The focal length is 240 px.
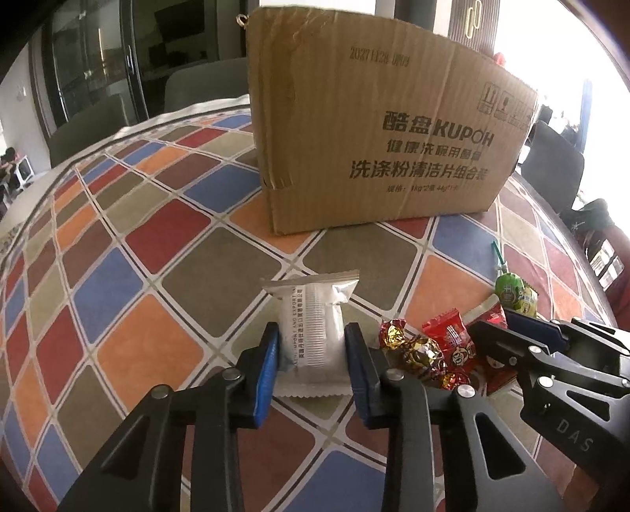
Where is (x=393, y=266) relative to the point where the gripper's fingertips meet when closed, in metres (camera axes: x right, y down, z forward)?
(0.057, -0.036, 0.034)

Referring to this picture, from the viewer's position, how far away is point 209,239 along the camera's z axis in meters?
0.174

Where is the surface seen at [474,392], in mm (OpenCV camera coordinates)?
(56, 43, 62)

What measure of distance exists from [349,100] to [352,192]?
0.064 meters

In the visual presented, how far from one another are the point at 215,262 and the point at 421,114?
16.5 centimetres

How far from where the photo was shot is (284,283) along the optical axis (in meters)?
0.123

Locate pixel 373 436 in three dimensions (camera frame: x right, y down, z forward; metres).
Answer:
(0.031, 0.086, 0.099)

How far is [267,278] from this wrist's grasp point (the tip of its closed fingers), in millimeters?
47

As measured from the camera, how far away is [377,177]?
0.480 feet

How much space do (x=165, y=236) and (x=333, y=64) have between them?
17.6 centimetres

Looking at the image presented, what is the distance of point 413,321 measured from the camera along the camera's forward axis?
13.9cm

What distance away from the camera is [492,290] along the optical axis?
15.4 cm

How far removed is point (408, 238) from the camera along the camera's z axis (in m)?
0.181

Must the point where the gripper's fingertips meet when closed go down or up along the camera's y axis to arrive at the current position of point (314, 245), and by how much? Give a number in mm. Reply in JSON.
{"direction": "up", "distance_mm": 50}

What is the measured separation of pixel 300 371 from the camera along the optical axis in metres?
0.102

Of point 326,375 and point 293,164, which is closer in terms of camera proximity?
point 326,375

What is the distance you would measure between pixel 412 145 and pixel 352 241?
8.2 centimetres

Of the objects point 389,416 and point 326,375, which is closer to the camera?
point 389,416

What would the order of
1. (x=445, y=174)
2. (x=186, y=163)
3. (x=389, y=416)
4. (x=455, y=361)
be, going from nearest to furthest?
1. (x=389, y=416)
2. (x=455, y=361)
3. (x=445, y=174)
4. (x=186, y=163)

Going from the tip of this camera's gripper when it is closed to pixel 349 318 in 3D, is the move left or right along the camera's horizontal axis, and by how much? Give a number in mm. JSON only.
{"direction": "right", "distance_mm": 22}

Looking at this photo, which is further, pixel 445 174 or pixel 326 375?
pixel 445 174

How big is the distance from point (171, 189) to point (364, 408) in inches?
10.20

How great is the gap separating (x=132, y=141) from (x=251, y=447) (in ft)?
1.770

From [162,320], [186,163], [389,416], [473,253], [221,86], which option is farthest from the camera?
[221,86]

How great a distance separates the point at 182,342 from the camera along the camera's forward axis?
0.125 meters

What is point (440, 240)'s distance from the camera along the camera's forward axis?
18.3cm

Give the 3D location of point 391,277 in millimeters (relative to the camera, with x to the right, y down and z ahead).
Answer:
(54, 7, 159)
